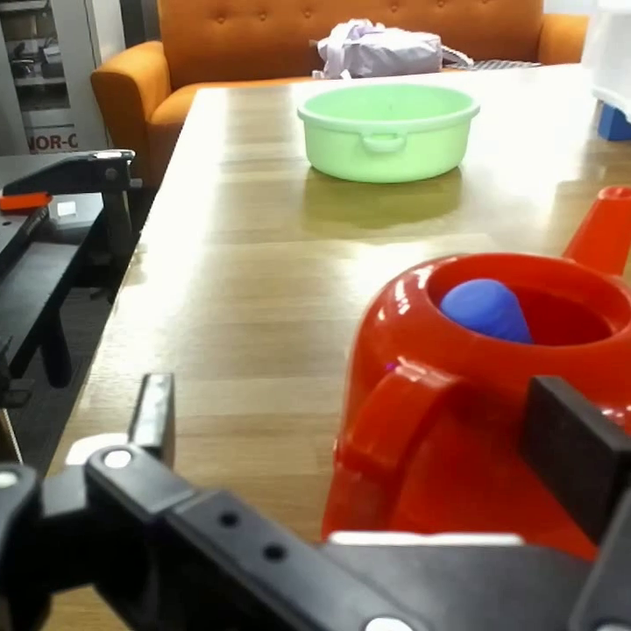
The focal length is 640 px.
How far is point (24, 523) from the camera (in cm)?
10.0
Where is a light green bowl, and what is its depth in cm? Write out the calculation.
Location: (386, 128)
Edge pixels: (305, 133), (468, 133)
Apparent span = 468 - 305 = 163 px
Actual span ≈ 13.3 cm
Depth = focal length × actual span / apparent span = 640 × 13.3 / 163 = 52.2 cm
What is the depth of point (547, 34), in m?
2.785
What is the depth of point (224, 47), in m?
2.701
